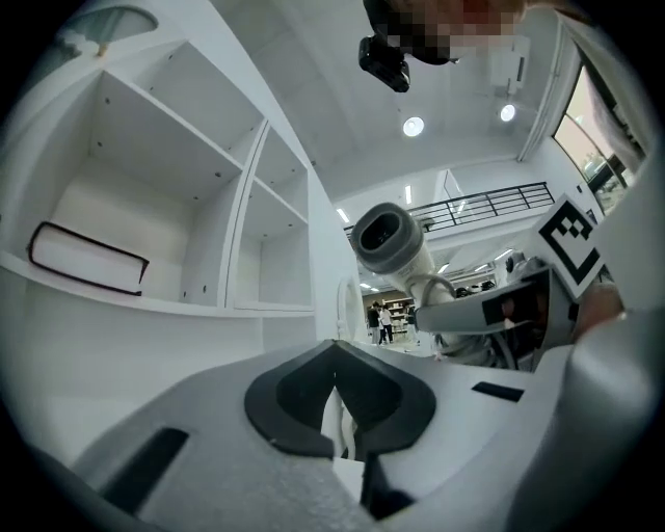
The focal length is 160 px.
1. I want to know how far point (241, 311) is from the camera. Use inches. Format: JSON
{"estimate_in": 10.0}
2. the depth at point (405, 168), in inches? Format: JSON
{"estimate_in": 152.3}
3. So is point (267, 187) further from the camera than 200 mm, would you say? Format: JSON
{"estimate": true}
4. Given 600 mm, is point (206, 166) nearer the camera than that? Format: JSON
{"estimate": true}
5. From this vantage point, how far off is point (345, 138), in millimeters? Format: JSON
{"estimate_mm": 3704}
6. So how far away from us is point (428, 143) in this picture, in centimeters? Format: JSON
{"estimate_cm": 358.4}
